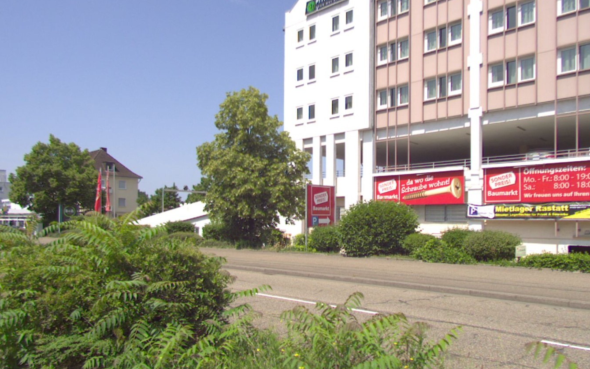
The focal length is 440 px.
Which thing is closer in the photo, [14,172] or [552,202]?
[552,202]

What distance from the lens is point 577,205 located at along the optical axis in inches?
820

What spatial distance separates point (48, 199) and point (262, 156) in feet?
105

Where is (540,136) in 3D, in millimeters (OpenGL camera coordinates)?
(15988, 3025, -28633)

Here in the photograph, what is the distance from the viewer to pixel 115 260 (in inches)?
729

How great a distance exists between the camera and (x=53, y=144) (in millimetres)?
46843

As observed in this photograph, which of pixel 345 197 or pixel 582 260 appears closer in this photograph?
pixel 582 260

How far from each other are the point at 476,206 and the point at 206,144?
1575 cm

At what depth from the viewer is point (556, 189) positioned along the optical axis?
70.6 ft

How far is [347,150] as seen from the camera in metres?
34.8

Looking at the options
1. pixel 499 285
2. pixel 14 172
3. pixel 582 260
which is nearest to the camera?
pixel 499 285

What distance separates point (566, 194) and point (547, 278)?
12.0m

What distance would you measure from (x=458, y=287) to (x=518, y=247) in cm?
514

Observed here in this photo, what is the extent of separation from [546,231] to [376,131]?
11877mm

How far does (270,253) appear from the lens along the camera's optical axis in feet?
67.1

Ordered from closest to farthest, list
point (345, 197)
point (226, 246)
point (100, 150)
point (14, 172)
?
1. point (226, 246)
2. point (345, 197)
3. point (14, 172)
4. point (100, 150)

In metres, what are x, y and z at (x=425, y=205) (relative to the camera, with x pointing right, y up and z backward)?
(8.07, -1.24, -27.02)

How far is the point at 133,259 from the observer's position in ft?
63.9

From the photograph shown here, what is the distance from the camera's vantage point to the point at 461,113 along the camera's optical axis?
25473 mm

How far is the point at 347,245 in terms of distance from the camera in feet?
60.7

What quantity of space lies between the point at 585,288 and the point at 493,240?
499 cm

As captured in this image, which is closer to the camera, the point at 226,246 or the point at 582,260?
the point at 582,260

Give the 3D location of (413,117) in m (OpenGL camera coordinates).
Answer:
(7.35, 4.03, -27.49)
